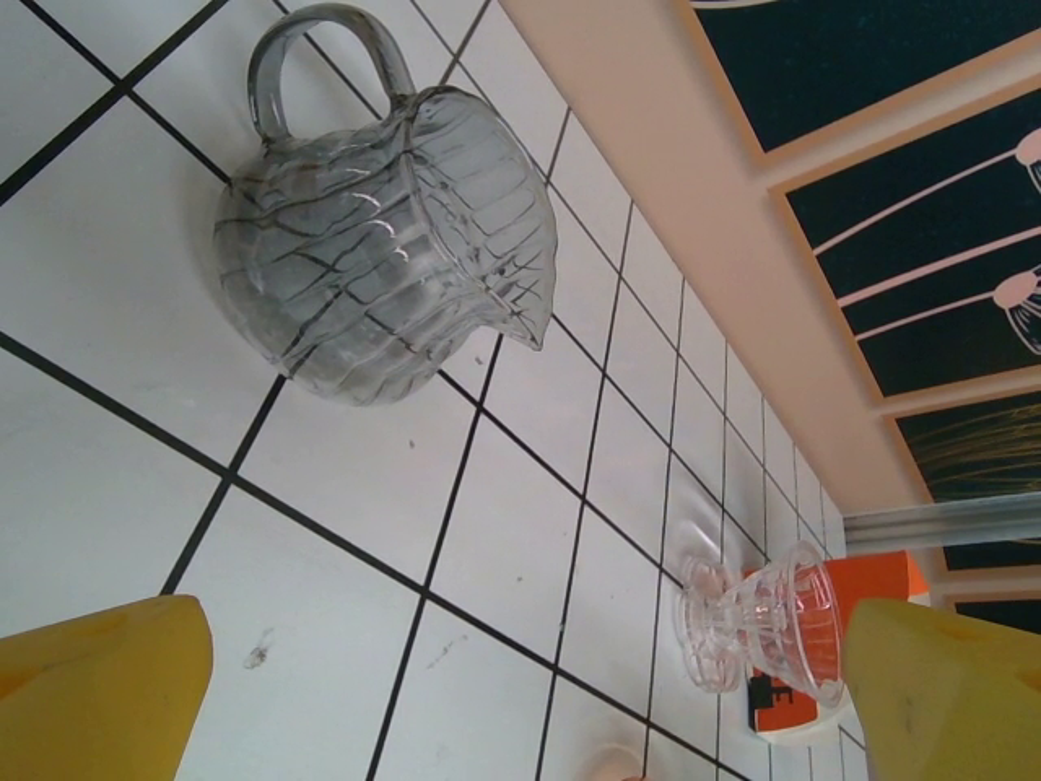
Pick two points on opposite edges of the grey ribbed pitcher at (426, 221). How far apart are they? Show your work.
True span ~ 11.9 cm
Edge pixels: (230, 178), (555, 250)
Span in the image = sqrt((555 - 230)**2 + (250 - 178)**2) = 333 px
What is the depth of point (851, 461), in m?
0.812
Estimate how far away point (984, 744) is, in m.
0.068
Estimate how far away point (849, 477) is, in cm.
84.2
